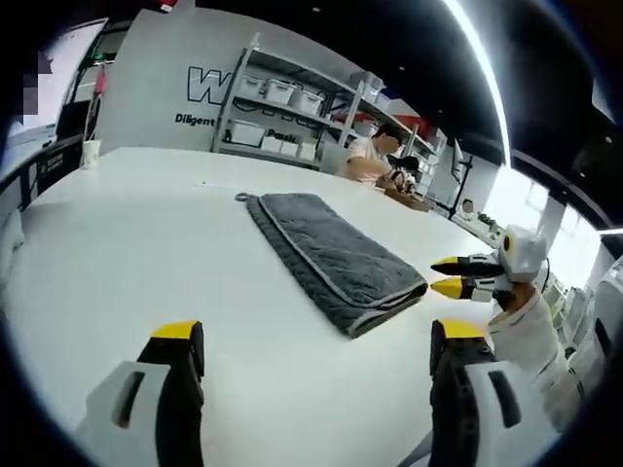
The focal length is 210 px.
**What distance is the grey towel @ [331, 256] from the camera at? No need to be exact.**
11 in.

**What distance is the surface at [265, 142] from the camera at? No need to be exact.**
87 in.

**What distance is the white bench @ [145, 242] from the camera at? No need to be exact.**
8 in.

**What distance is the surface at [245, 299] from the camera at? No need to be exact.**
8 in.

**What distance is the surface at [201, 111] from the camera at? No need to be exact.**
76 in.

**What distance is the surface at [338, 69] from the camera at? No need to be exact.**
98 in.

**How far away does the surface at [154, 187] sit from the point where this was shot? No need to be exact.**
14 in.

